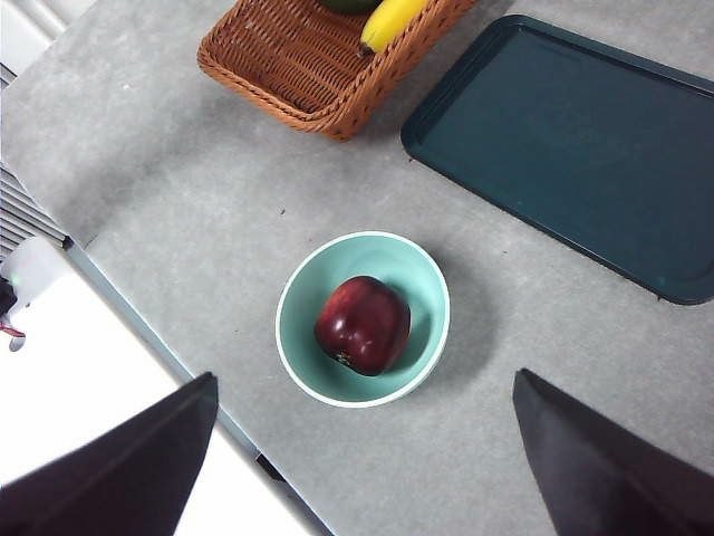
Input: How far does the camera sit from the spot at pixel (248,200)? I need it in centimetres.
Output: 47.0cm.
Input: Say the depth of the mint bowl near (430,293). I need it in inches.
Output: 14.1in.
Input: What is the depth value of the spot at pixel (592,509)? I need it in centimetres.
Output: 8.8cm.
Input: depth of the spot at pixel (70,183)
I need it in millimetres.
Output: 555mm.
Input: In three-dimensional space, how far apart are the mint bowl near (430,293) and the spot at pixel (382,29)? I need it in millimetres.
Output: 237mm.
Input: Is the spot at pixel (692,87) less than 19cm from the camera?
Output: No.
